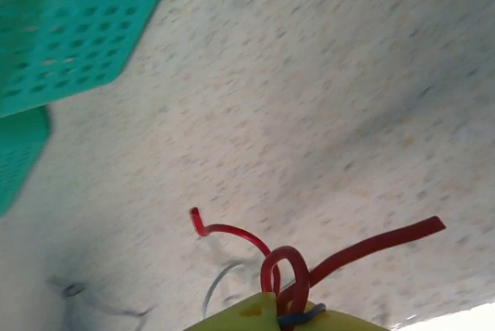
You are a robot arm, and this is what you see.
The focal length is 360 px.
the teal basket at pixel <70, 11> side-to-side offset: 102 mm to the left
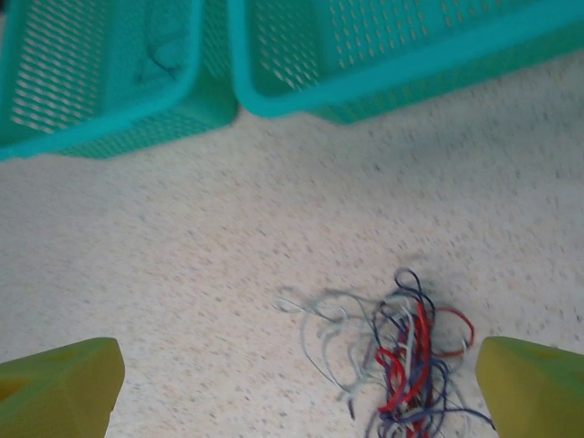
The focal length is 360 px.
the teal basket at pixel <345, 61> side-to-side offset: 43 mm to the right
